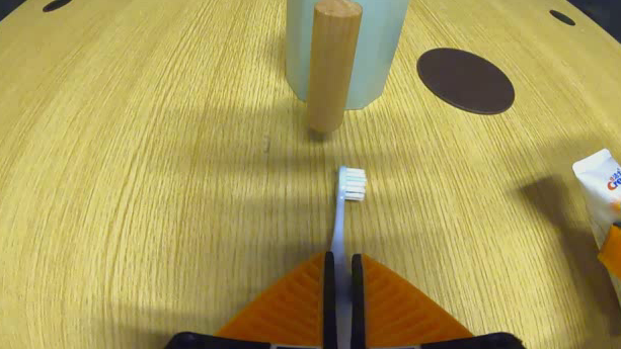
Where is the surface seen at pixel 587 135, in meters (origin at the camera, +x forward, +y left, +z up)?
(0.230, -0.268, 0.031)

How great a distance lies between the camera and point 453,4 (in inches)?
14.12

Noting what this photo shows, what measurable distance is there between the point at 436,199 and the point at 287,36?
159mm

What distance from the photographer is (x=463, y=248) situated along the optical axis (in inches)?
6.84

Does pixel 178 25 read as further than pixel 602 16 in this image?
No

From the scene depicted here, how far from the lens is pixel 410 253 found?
0.173 m

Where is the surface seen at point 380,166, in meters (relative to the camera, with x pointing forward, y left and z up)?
(0.205, -0.045, 0.005)

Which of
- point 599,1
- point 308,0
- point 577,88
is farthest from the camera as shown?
point 599,1

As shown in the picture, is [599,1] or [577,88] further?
[599,1]

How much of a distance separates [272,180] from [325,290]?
9.3 centimetres

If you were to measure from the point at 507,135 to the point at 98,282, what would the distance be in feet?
1.018

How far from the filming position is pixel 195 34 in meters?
0.282

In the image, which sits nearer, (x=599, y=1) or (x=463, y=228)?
(x=463, y=228)

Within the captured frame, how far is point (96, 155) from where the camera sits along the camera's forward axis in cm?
19.6

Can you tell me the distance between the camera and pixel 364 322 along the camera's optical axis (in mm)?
100

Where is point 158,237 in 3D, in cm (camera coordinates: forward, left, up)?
(17.0, 8.7, -4.4)

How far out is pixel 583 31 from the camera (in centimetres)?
37.8

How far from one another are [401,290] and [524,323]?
0.105 meters

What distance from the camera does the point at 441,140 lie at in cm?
22.0

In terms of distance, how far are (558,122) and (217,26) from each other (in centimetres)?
35.9

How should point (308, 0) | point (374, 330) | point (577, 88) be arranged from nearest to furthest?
point (374, 330) → point (308, 0) → point (577, 88)

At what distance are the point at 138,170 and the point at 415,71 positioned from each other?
242 millimetres

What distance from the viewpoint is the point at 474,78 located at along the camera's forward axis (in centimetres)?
26.2
